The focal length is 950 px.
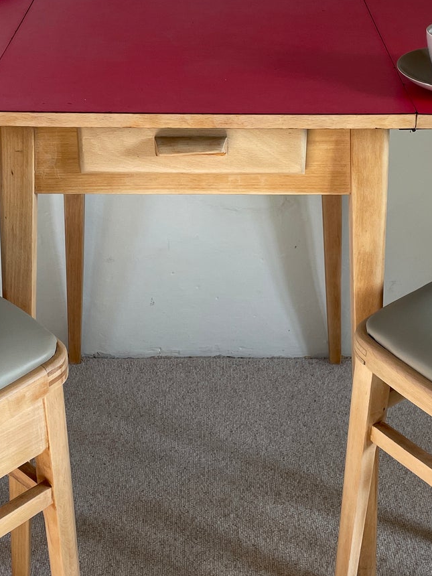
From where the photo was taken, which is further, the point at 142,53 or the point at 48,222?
the point at 48,222

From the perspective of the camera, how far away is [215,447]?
1.85 meters

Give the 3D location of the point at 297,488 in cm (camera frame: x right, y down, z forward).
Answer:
(15, 37, 176)

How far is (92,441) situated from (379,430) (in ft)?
2.41

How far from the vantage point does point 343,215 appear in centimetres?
192

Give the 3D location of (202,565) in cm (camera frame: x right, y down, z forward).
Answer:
(-2, 46, 160)

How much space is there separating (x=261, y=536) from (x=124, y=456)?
12.8 inches

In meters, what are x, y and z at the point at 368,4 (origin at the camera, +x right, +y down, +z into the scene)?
(0.23, -0.44, 1.46)

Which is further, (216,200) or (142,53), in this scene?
(216,200)

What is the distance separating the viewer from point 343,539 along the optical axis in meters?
1.39

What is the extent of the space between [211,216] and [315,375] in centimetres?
41

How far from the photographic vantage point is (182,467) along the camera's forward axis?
1.81m

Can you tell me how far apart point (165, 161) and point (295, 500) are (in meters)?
0.77

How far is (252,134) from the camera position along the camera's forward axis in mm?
1218

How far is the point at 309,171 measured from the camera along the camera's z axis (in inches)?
50.4

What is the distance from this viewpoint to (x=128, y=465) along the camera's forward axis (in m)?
1.81

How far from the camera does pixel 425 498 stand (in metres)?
1.74

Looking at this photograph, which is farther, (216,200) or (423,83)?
(216,200)

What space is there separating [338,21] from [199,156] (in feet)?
1.14

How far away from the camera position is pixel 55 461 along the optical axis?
1220 mm

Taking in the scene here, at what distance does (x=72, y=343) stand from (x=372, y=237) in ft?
3.12
